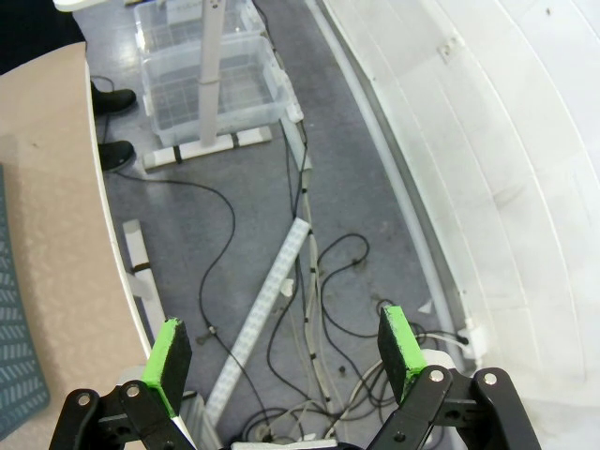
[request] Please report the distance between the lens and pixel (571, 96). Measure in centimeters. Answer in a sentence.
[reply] In this image, the depth of pixel (571, 96) is roughly 62.1 cm.
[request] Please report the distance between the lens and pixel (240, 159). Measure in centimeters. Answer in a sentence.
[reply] In this image, the depth of pixel (240, 159) is roughly 125.4 cm.
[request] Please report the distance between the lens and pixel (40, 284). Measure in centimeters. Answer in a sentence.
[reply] In this image, the depth of pixel (40, 284) is roughly 26.4 cm.
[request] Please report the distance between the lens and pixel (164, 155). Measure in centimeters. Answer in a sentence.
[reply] In this image, the depth of pixel (164, 155) is roughly 115.6 cm.
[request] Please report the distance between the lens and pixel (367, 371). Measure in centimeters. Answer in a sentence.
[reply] In this image, the depth of pixel (367, 371) is roughly 120.8 cm.
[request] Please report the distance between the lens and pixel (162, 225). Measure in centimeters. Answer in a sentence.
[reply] In this image, the depth of pixel (162, 225) is roughly 113.5 cm.
